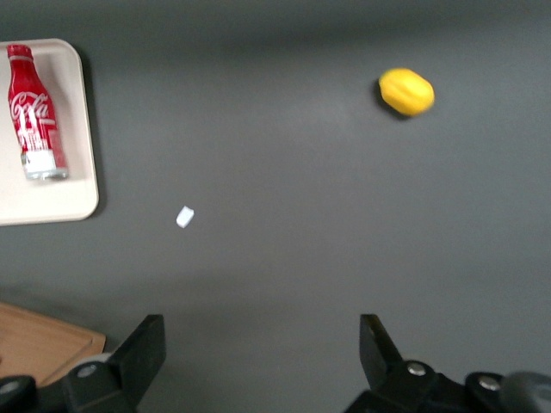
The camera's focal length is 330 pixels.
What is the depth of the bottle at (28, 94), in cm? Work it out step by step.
True size ≈ 18.8 cm
Edge pixels: (17, 43), (47, 178)
Size in the image = √((47 − 17)² + (178 − 43)²) = 138 px
Distance = focal length × true size ÷ size in the image = 330 × 18.8 ÷ 138 = 45.0 cm
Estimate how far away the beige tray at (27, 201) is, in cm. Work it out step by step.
True size ≈ 27.5 cm
Edge pixels: (49, 40), (49, 221)
Size in the image = 221 − 40 = 181 px
Distance = focal length × true size ÷ size in the image = 330 × 27.5 ÷ 181 = 50.1 cm
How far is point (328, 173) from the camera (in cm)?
51.8
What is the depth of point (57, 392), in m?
0.10
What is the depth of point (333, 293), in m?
0.54
